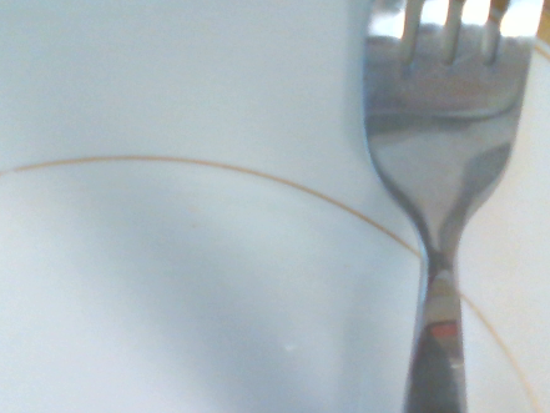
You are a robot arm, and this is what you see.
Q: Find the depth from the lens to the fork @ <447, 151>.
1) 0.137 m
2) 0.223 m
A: 1
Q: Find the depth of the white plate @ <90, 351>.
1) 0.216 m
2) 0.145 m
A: 2
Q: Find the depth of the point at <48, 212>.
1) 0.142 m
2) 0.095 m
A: 1
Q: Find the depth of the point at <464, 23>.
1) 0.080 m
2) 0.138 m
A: 2
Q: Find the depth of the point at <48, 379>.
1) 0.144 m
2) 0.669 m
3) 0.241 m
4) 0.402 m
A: 1
